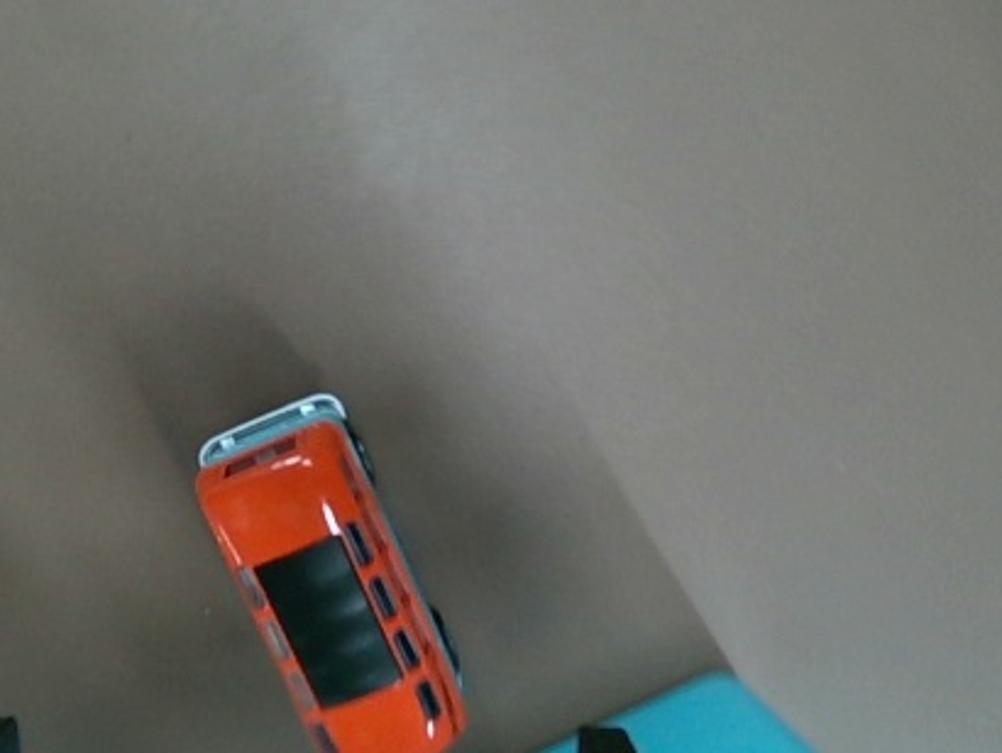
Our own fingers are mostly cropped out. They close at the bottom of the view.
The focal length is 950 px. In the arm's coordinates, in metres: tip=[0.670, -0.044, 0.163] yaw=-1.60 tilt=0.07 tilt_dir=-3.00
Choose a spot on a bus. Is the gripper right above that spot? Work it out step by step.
Bus: at (328, 595)
Spot straight below the gripper: (323, 541)
Error right in the image ≈ 0.000 m
Error up in the image ≈ -0.016 m
Image right, in the arm's axes = (cos(yaw), sin(yaw)) = (cos(-1.60), sin(-1.60)) = (-0.029, -1.000)
Image up, in the arm's axes = (-sin(yaw), cos(yaw)) = (1.000, -0.029)
Move = error right × image right + error up × image up = 0.000 × (-0.029, -1.000) + (-0.016) × (1.000, -0.029) = (-0.016, 0.000) m
Goal = tip + move = (0.670, -0.044) + (-0.016, 0.000) = (0.654, -0.044) m
Distance to move = √((-0.016)² + 0.000²) = 0.016 m
Lined up (within 0.02 m)? 0.016 < 0.02, so yes
